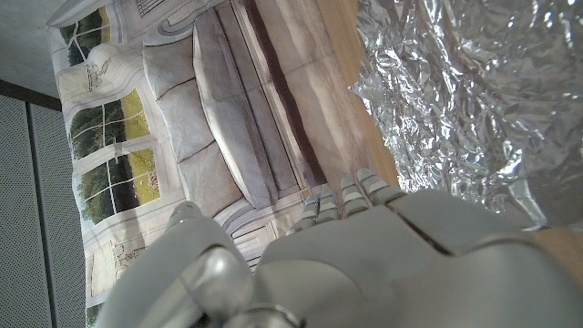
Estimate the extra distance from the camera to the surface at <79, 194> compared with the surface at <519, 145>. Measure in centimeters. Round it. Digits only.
46

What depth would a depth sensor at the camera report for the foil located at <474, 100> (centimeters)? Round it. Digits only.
17

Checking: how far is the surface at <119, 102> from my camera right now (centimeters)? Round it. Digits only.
66

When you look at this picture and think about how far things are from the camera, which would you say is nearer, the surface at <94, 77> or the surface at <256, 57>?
surface at <256, 57>

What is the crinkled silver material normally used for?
Foil like this is normally used for wrapping or covering food.

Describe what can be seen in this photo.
A grey robotic hand reaches in from the bottom over a wooden surface. Beneath its fingers is a wrinkled printed sheet or cloth showing a sofa and windows with greenery outside, and crumpled shiny silver foil lies to the right. A grey perforated panel is visible at the left edge.

